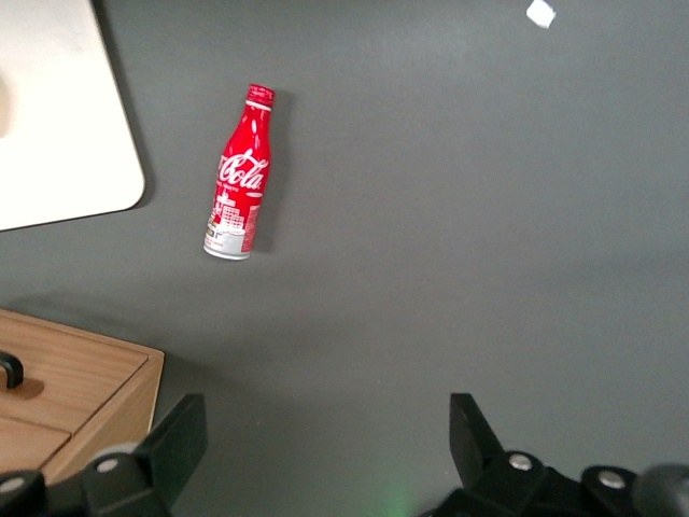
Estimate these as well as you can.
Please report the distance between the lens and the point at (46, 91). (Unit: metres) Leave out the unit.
0.454
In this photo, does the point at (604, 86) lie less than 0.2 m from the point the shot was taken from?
Nope
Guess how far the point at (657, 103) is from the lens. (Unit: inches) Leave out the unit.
18.1
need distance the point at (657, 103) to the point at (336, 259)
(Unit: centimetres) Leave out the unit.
40.3
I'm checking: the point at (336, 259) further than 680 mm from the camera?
Nope
